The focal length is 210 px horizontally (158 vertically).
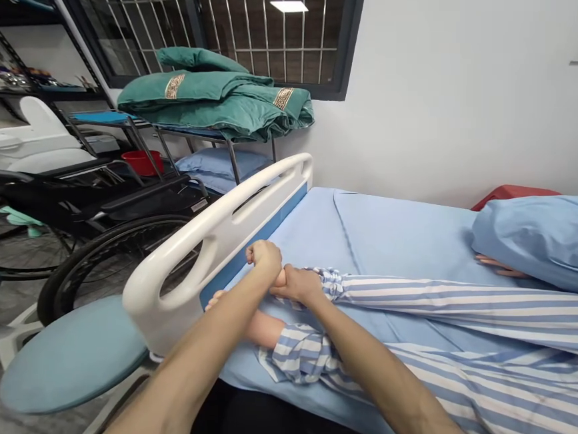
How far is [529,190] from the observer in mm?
1064

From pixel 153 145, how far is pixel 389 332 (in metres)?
2.542

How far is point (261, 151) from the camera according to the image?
1.505m

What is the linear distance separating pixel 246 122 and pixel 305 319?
918 mm

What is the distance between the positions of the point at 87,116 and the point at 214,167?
1.052 metres

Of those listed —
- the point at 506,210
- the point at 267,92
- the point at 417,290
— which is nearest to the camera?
the point at 417,290

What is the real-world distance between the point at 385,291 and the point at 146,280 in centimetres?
46.5

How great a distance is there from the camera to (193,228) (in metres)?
0.383

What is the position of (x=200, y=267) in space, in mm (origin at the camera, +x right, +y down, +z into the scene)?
(-183, 135, 456)

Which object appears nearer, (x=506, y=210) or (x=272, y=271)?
(x=272, y=271)

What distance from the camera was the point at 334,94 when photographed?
1.118m

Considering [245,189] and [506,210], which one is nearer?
[245,189]

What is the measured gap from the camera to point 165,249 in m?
0.355

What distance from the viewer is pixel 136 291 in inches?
13.21

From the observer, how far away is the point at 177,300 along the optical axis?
1.336 feet

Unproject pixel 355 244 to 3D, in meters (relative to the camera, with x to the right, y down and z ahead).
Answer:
(0.225, 0.121, 0.688)

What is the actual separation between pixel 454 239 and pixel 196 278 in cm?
85.1

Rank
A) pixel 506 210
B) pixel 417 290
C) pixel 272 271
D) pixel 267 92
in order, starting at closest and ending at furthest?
pixel 272 271 → pixel 417 290 → pixel 506 210 → pixel 267 92

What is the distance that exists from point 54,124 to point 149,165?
22.89 inches

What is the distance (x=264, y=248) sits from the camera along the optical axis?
0.432 m

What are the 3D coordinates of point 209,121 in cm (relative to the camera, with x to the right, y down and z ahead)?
(-35.3, -56.7, 93.2)

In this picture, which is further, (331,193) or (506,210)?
(331,193)

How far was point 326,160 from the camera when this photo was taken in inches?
62.49
